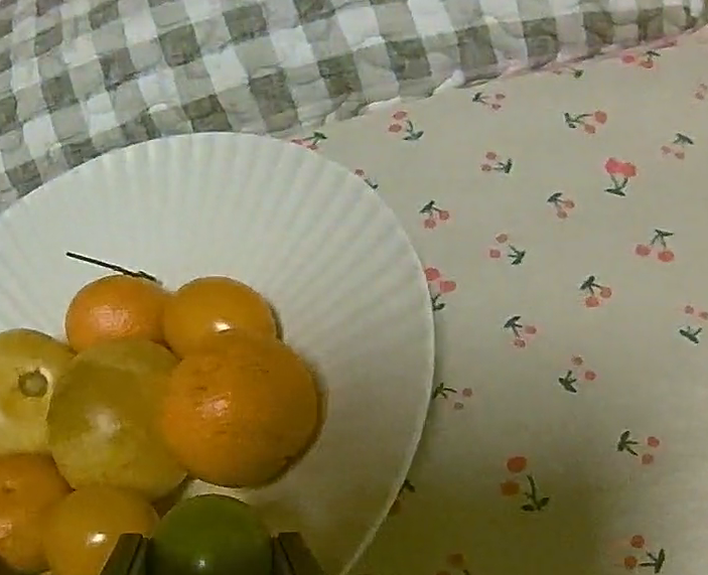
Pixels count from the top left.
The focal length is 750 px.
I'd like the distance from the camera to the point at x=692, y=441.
21 cm
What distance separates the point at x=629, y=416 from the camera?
22 cm
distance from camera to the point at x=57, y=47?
32 cm
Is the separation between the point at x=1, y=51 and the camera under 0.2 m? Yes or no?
no
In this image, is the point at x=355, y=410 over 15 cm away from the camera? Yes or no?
yes
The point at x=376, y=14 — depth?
31 cm
